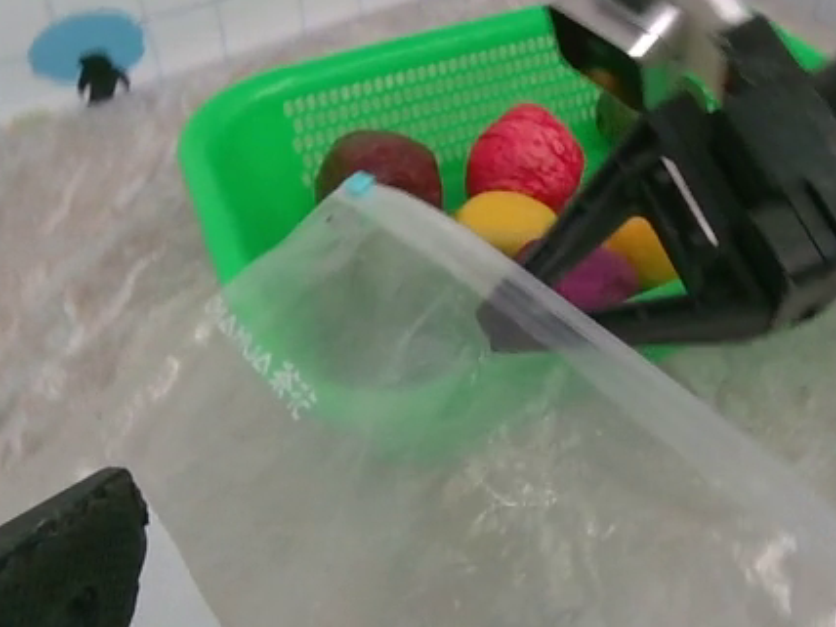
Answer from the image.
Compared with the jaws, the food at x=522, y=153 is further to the right in the image.
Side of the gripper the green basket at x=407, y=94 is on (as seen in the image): left
